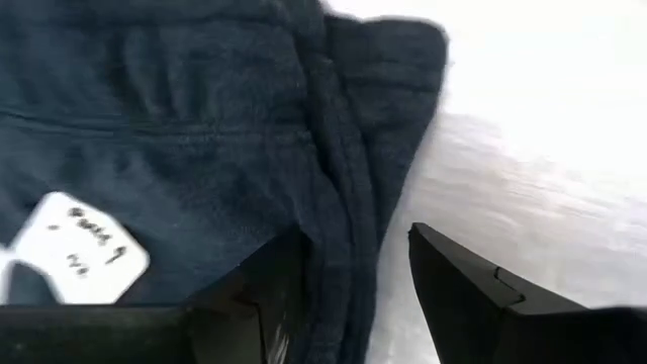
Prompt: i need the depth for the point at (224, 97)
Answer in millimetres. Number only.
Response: 121

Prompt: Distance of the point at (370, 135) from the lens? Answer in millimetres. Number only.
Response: 116

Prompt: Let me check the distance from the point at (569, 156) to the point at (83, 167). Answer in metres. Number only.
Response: 0.175

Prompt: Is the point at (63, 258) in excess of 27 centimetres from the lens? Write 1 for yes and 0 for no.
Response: 0

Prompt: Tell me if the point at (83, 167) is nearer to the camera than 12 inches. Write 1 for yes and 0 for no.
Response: 1

